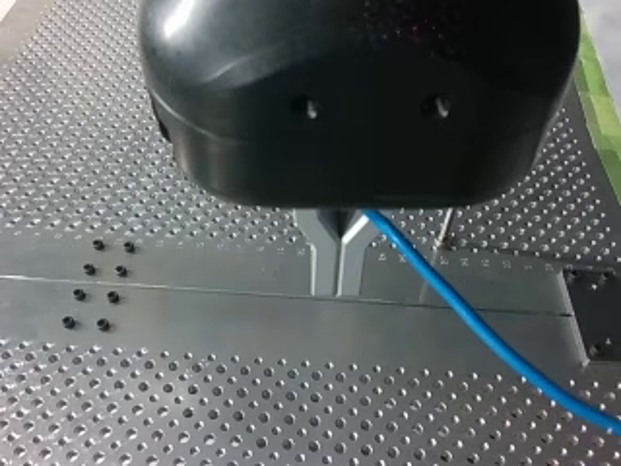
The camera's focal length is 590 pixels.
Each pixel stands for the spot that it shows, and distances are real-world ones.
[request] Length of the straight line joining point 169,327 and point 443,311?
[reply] 24.5 cm.
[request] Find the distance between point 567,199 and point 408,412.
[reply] 31.8 cm.
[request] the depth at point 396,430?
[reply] 45.7 cm.
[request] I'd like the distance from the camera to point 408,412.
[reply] 46.7 cm.
